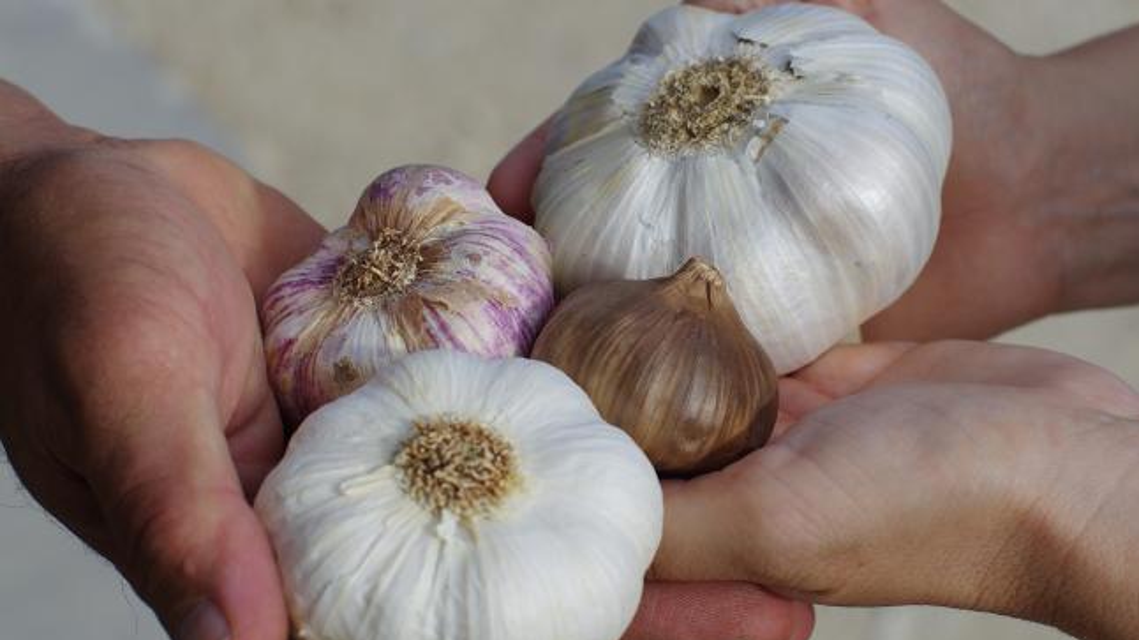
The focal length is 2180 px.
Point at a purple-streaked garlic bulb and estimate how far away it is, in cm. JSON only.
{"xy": [404, 288], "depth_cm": 37.1}
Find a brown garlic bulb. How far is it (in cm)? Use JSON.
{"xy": [667, 367], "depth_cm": 35.8}
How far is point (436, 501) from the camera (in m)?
0.32
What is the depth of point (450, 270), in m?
0.37
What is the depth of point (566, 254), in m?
0.40
